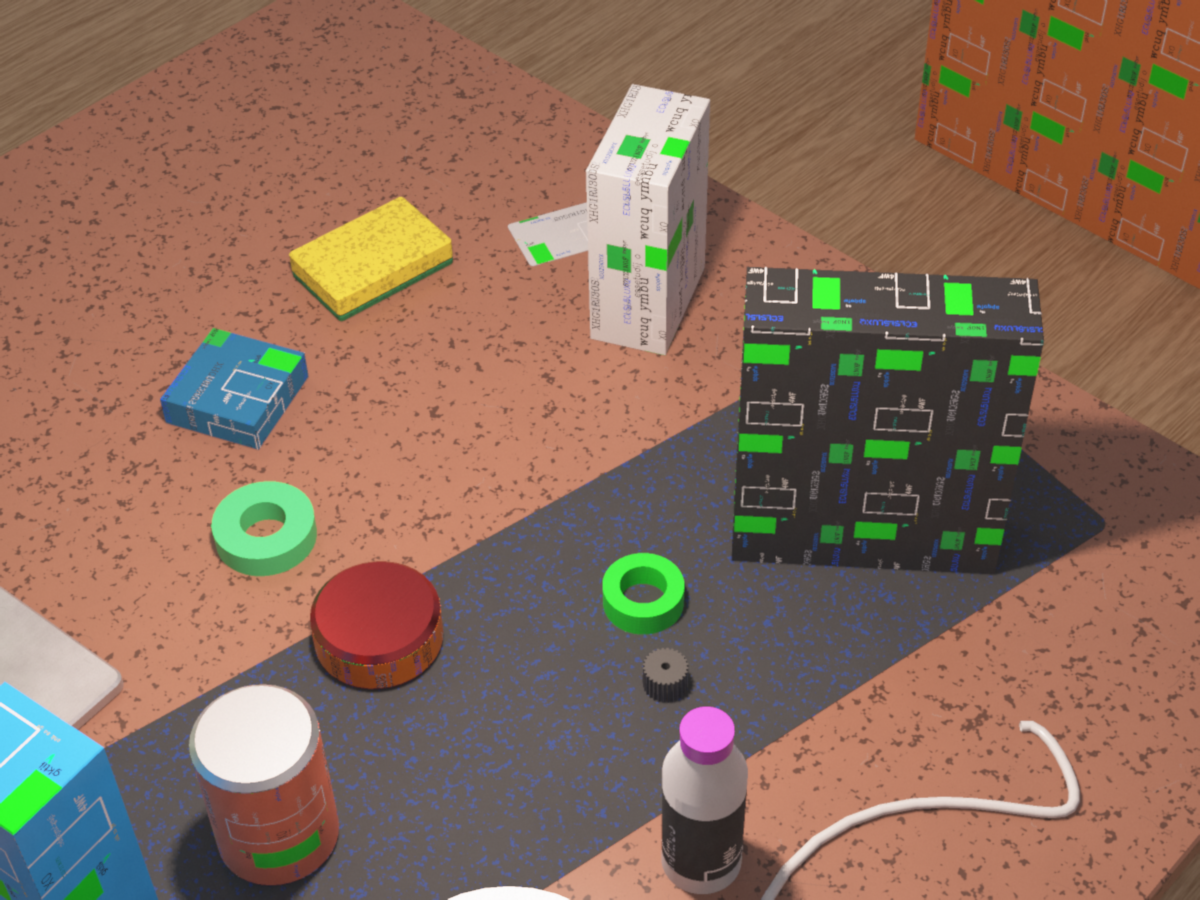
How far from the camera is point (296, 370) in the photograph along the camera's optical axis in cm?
144.0

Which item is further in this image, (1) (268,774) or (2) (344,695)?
(2) (344,695)

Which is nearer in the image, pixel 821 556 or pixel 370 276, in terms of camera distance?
pixel 821 556

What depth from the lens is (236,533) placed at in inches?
52.63

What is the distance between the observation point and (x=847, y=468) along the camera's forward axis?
125.9 cm

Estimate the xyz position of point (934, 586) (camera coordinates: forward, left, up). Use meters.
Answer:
(1.320, -0.226, -0.092)

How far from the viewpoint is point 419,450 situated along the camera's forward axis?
1412 millimetres

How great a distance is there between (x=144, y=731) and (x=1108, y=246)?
1680 mm

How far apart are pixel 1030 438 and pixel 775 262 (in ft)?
0.847

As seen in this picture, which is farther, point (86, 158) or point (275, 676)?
point (86, 158)

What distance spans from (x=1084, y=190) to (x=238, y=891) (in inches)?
67.58

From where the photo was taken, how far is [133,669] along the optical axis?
4.212 feet

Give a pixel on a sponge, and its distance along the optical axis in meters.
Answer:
[371,258], 1.516 meters

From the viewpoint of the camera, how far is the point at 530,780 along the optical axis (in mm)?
1221

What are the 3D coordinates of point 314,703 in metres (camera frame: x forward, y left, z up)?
(1.263, 0.185, -0.164)

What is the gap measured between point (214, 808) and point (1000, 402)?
530 millimetres

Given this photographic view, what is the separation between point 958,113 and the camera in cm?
261.9

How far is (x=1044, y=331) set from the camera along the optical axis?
8.039 ft
